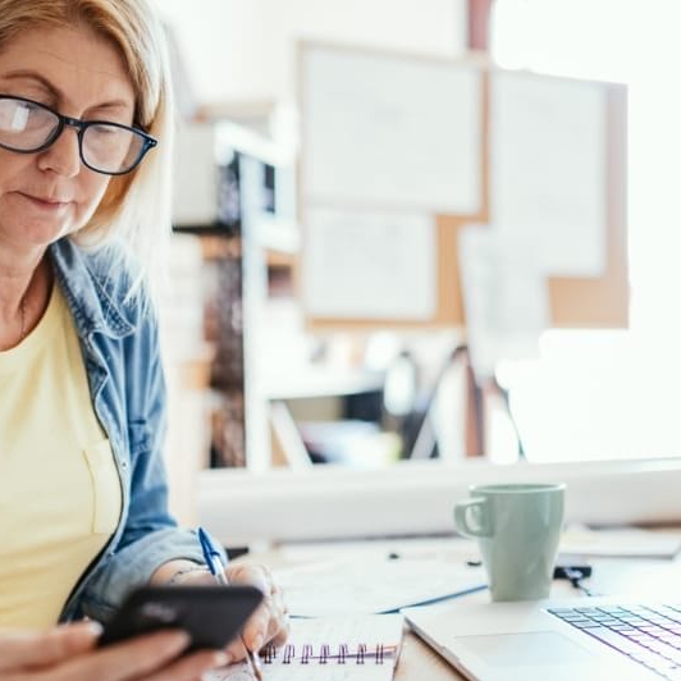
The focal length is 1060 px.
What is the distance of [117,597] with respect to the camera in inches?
39.2

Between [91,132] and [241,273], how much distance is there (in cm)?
144

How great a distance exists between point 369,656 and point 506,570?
7.9 inches

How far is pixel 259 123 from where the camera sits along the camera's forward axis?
2.94 metres

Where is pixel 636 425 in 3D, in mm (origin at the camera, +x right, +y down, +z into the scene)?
(984, 283, 3526)

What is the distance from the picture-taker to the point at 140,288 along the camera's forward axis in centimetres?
115

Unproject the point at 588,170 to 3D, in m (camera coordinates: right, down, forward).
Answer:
(0.64, -0.44, 2.75)

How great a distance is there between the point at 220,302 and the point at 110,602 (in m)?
1.48

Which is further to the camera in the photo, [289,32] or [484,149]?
[289,32]

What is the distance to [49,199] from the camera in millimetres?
955

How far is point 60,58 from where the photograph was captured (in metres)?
0.92

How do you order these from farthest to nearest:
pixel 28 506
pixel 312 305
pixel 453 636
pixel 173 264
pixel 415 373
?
1. pixel 415 373
2. pixel 173 264
3. pixel 312 305
4. pixel 28 506
5. pixel 453 636

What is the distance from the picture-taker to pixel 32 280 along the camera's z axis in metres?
1.09

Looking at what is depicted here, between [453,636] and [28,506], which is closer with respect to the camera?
[453,636]

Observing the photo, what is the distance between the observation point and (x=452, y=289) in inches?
101

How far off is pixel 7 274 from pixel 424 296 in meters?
1.59

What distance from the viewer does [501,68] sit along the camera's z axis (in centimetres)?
262

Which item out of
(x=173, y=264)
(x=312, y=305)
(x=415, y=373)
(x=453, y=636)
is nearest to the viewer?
(x=453, y=636)

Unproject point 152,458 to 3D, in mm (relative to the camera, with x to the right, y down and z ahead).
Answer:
(-201, 127, 1129)

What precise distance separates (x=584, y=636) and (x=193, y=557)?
0.39m

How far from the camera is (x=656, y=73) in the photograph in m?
3.49

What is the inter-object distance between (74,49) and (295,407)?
7.83 feet

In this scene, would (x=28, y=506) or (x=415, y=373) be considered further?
(x=415, y=373)
